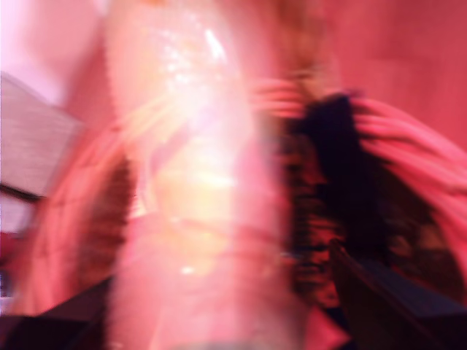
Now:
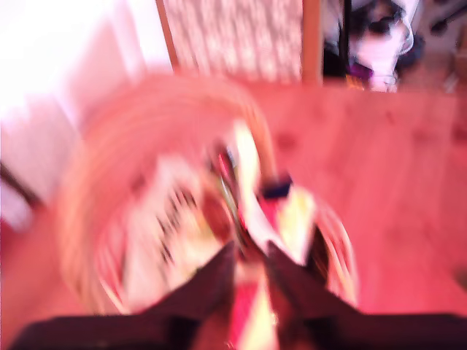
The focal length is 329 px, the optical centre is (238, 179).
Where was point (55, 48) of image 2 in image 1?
out of view
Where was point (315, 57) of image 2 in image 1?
out of view
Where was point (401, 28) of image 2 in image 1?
out of view
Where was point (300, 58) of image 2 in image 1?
out of view
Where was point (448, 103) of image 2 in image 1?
out of view
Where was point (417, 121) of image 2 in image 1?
out of view
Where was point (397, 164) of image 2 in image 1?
out of view
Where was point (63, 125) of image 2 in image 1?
[19, 91]
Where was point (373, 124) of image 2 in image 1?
out of view
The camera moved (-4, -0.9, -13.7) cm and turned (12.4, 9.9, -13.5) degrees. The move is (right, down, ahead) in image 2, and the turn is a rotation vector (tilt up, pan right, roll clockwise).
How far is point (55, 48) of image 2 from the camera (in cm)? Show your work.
Same point in image 1: out of view, so can't triangulate
Estimated depth ≈ 57.1 cm
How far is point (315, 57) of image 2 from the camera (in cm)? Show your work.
Same point in image 1: out of view, so can't triangulate
Estimated depth ≈ 57.5 cm
